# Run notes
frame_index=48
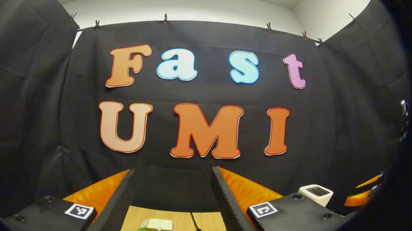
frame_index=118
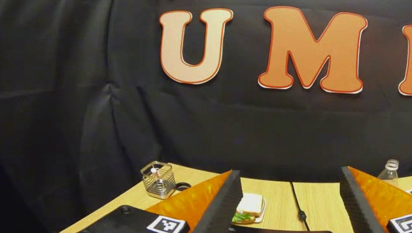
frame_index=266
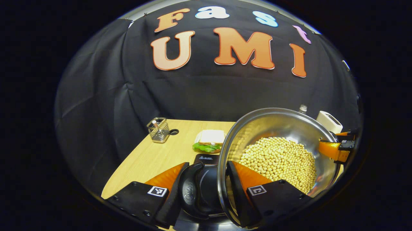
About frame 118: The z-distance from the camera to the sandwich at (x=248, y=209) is 0.51 m.
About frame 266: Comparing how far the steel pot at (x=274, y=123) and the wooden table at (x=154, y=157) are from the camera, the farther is the wooden table.
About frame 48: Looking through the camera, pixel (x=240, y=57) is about 0.87 m away.
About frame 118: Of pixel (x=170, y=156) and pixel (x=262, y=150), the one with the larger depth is pixel (x=170, y=156).
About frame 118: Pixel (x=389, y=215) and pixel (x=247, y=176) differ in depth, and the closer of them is pixel (x=389, y=215).
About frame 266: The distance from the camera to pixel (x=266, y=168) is 0.14 m.
